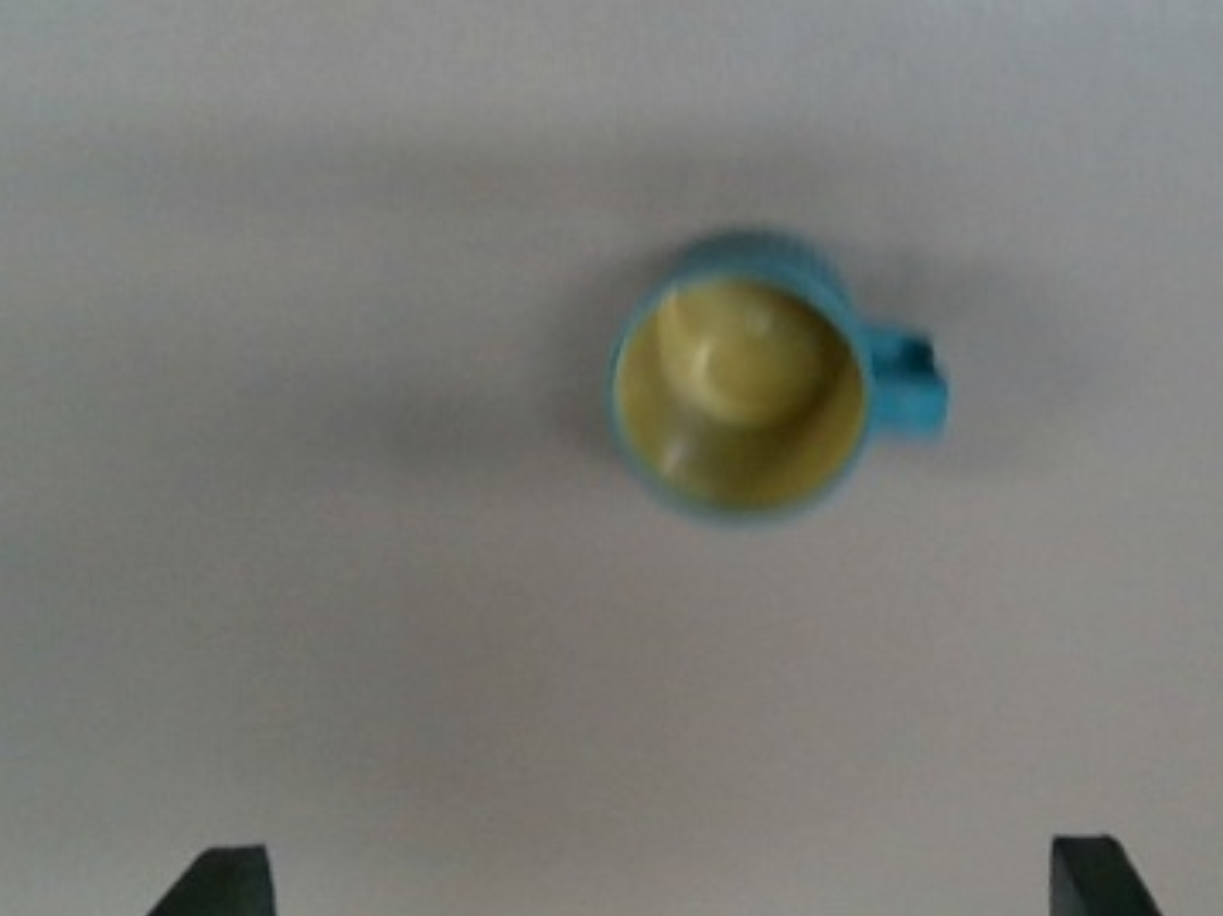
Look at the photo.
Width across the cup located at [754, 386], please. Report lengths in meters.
0.095 meters
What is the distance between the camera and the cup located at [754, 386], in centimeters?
49.1 centimeters
